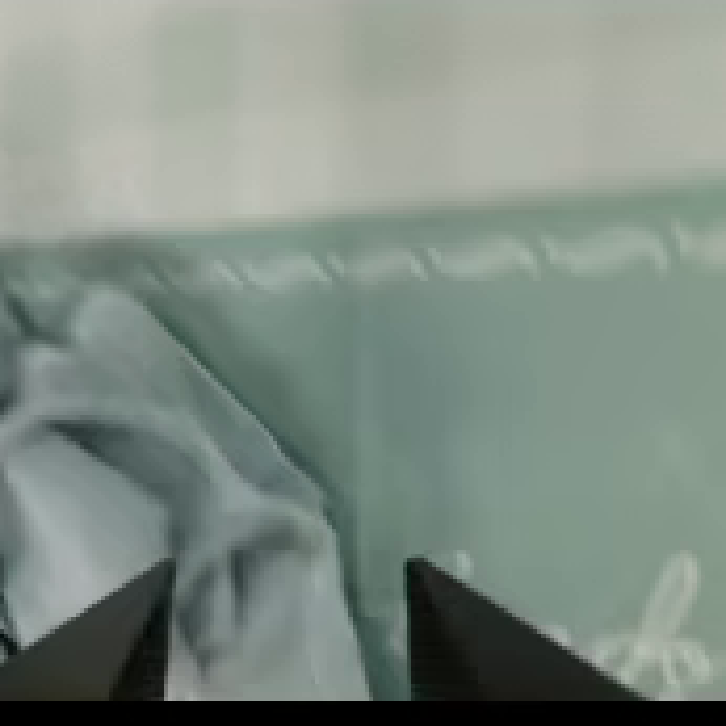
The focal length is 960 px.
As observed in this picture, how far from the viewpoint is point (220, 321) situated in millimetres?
330

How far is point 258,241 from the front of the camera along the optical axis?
0.32 meters

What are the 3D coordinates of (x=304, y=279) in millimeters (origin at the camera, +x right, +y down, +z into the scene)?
(-19, -27, 313)

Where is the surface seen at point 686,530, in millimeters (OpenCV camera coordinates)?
(85, 44, 260)

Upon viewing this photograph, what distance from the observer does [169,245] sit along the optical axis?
341mm

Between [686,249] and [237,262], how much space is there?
0.473 feet

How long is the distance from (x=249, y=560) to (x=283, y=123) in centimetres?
14.1

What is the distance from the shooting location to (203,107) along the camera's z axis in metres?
0.33

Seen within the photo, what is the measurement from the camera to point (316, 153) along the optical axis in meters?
0.31

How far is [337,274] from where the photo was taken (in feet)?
1.01

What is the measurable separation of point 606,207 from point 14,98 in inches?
9.42

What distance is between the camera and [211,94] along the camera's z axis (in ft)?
1.08

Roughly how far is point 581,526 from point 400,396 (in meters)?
0.07

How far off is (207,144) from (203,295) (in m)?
0.05

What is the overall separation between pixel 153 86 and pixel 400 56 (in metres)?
0.10

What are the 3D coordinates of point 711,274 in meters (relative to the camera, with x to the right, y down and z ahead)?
(0.087, -0.022, 0.251)

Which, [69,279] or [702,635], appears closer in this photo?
[702,635]

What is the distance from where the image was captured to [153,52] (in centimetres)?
34.1

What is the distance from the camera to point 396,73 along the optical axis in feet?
0.96
